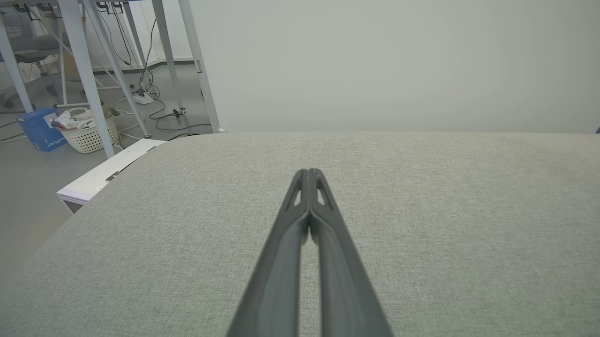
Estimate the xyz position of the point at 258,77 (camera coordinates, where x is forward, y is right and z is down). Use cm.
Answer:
(63.7, -11.3, -23.2)

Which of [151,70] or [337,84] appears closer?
[337,84]

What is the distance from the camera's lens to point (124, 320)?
0.608 ft

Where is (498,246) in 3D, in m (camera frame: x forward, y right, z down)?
(0.218, 0.198, 0.086)

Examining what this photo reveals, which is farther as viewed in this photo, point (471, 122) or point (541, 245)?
point (471, 122)

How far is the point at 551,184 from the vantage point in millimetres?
286

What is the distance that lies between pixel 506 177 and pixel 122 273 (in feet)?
1.57

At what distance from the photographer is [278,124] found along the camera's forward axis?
71.7 cm

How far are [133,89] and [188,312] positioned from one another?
7.736 feet

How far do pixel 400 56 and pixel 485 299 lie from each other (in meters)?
0.54

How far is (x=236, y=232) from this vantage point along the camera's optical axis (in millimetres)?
251

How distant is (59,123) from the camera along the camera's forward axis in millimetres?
1072

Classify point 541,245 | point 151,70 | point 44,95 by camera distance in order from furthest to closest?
point 151,70
point 44,95
point 541,245

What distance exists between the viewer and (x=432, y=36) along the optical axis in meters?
0.52

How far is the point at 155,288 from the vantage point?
207 mm

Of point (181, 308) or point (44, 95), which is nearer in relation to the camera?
point (181, 308)

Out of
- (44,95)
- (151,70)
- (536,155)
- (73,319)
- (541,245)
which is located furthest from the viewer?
(151,70)

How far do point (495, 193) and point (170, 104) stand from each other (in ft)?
6.30

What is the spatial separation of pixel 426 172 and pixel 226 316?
0.970 ft

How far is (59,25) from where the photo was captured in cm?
165.5

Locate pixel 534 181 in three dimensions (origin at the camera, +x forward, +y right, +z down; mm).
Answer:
(291, 315, 29)

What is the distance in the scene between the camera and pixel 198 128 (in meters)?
1.35

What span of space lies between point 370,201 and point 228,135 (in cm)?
32.0
